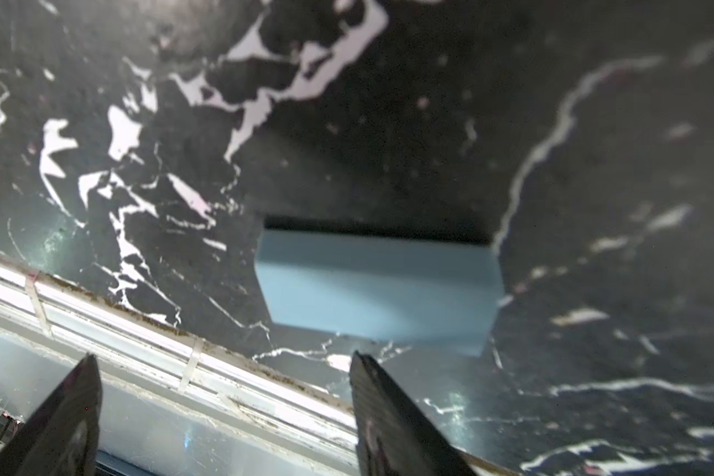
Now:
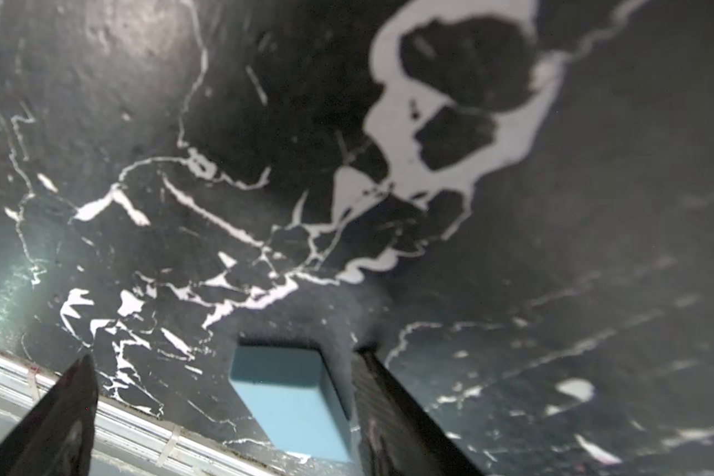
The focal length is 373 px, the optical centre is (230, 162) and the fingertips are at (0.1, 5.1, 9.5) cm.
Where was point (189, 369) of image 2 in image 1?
[209, 244]
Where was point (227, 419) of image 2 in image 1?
[257, 322]
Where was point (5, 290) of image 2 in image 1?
out of view
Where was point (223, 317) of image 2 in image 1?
[255, 131]
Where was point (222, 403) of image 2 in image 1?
[252, 295]
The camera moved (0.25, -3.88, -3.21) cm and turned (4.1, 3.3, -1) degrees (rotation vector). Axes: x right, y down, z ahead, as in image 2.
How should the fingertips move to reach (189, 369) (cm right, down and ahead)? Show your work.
Same point in image 1: (209, 244)
Lens distortion: small, but non-square pixels can throw off triangulation
Depth by eye: about 12.5 cm
Right of the camera: about -1.4 cm
Down from the camera: about 6.5 cm
Offset = (right, down, depth) - fingertips = (-1.4, 6.5, 12.5) - (0.1, 5.1, 9.5) = (-1.5, 1.4, 3.0) cm
If I closed now, would that point be between the fingertips? no
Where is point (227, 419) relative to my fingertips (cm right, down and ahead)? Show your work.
Same point in image 1: (257, 322)
Lens distortion: small, but non-square pixels can throw off triangulation
Depth by eye: about 14.6 cm
Right of the camera: about -0.1 cm
Down from the camera: about 9.4 cm
Offset = (right, down, depth) - fingertips = (-0.1, 9.4, 14.6) - (0.1, 5.1, 9.5) = (-0.2, 4.3, 5.1) cm
If I closed now, would that point be between the fingertips? no
